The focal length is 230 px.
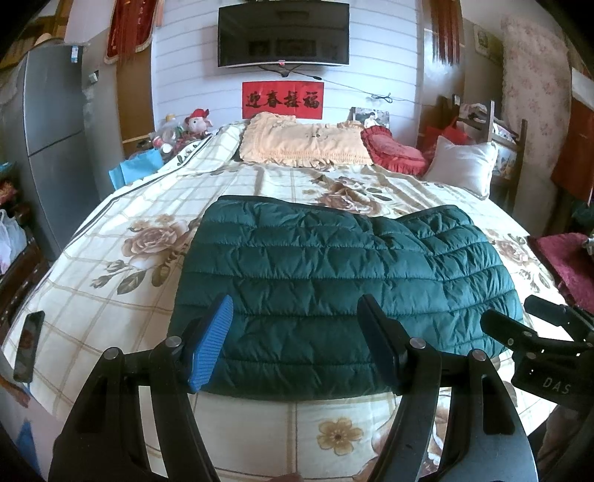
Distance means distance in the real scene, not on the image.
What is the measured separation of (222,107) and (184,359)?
1.470 m

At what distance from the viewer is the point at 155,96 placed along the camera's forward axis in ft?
3.545

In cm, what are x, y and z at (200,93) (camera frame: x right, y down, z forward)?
(-58.4, -92.7, 111.7)

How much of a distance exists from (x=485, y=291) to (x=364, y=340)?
0.631 ft

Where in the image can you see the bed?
(92, 259)

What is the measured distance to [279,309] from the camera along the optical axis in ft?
0.659

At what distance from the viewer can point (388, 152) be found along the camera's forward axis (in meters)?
1.017

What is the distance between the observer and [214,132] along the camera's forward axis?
43.52 inches

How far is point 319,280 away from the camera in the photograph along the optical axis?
0.712 feet

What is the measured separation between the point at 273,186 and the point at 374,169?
57.9cm

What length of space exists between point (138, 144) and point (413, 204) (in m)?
1.408

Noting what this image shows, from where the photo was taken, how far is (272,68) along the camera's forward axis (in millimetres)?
1049

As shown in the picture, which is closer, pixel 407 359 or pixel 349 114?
pixel 407 359

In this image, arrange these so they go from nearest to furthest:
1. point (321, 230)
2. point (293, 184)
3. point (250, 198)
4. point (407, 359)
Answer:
point (407, 359), point (321, 230), point (250, 198), point (293, 184)

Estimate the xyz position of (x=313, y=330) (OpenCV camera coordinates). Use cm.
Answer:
(1.7, 7.6, 18.8)

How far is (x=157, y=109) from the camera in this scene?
1.132 meters

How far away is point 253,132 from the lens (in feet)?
3.480

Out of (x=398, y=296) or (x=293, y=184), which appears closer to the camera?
(x=398, y=296)
